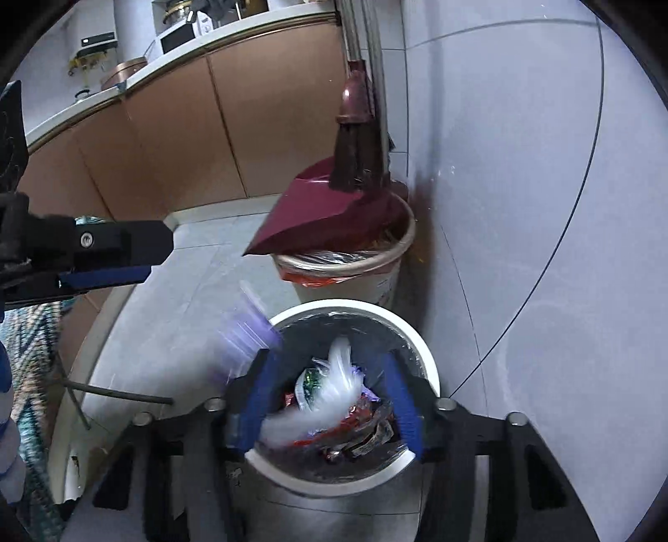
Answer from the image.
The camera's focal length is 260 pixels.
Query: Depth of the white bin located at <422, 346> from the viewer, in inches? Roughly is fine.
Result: It's roughly 11 inches from the lens.
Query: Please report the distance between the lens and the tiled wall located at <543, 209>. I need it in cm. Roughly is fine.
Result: About 12 centimeters.
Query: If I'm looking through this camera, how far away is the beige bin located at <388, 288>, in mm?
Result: Roughly 481 millimeters.
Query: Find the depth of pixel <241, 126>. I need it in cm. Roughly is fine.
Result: Around 74 centimeters.
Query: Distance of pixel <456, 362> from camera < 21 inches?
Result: Yes
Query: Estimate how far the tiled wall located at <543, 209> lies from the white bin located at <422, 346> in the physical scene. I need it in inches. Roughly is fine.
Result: That's roughly 8 inches.
